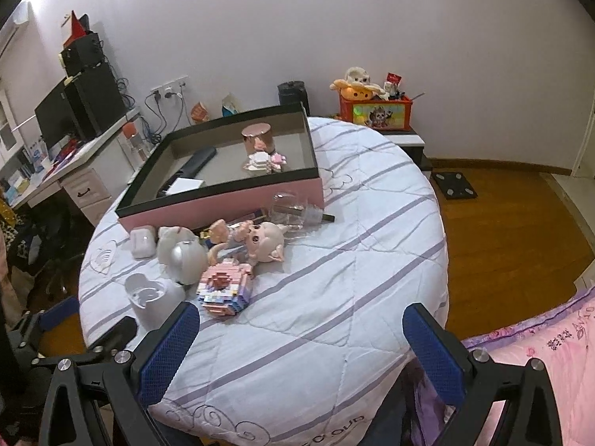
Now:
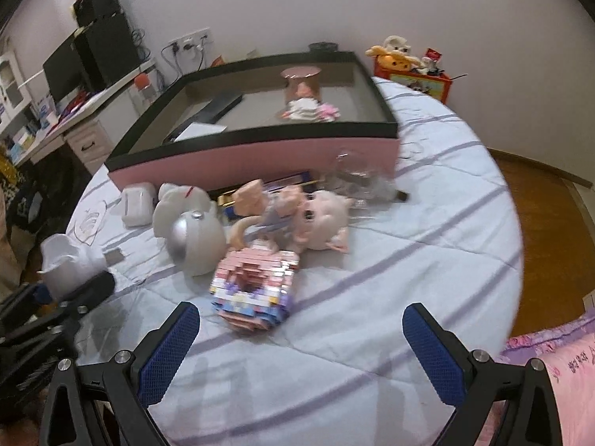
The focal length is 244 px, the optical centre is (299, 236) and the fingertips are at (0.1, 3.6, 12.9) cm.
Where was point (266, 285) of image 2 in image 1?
[230, 283]
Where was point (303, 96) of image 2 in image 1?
[258, 149]
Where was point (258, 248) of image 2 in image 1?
[226, 263]
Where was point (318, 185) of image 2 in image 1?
[266, 218]
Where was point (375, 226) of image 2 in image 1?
[307, 242]
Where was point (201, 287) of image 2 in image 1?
[192, 292]
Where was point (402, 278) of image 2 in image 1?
[325, 274]
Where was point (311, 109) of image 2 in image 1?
[264, 161]
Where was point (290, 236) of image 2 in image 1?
[247, 254]
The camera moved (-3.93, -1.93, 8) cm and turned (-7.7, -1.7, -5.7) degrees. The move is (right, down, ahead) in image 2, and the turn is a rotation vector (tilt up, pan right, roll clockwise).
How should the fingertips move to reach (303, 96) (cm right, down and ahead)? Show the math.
In image 1: (258, 149)
Lens distortion: too large to triangulate
Estimated depth ≈ 24.9 cm
Right of the camera ≈ 0.4 cm
Down from the camera ≈ -16.2 cm
From the fingertips = (right, down, depth) - fingertips = (0.4, -16.2, 24.9) - (0.1, 3.6, 12.9) = (0.3, -19.8, 12.0) cm
Between the fingers? no
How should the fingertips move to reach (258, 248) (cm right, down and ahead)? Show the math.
In image 1: (226, 263)
Lens distortion: too large to triangulate
Estimated depth ≈ 15.3 cm
Right of the camera = (x - centre x) · depth / focal length = (258 - 299) · 15.3 / 244 = -2.6 cm
Down from the camera = (y - centre y) · depth / focal length = (248 - 236) · 15.3 / 244 = 0.8 cm
From the fingertips = (right, down, depth) - fingertips = (-2.6, 0.8, 15.3) - (0.1, 3.6, 12.9) = (-2.7, -2.8, 2.4) cm
Between the fingers? no
